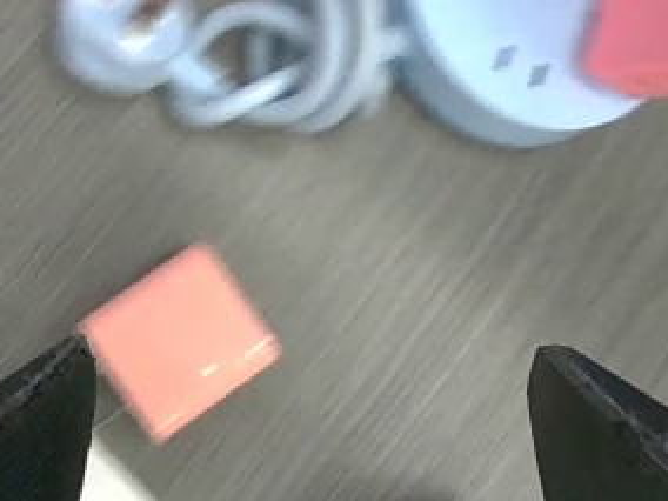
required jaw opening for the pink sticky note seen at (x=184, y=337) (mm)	44
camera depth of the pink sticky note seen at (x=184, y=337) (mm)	261
